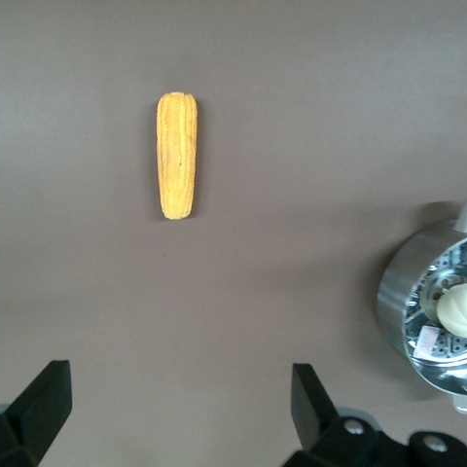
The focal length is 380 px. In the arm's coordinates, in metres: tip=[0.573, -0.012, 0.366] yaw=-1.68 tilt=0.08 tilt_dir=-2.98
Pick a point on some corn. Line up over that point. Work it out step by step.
Corn: at (178, 106)
Going straight down, the gripper lands at: (193, 226)
Offset right in the image: about -0.015 m
Offset up in the image: about 0.153 m
Image right, in the arm's axes = (cos(yaw), sin(yaw)) = (cos(-1.68), sin(-1.68)) = (-0.109, -0.994)
Image up, in the arm's axes = (-sin(yaw), cos(yaw)) = (0.994, -0.109)
Move = offset right * image right + offset up * image up = -0.015 * (-0.109, -0.994) + 0.153 * (0.994, -0.109) = (0.154, -0.002) m
Target = tip + move = (0.573, -0.012) + (0.154, -0.002) = (0.727, -0.014) m
Length of the move = sqrt(0.154^2 + (-0.002)^2) = 0.154 m
Lined up before the move (within 0.02 m)? 0.154 >= 0.02, so no
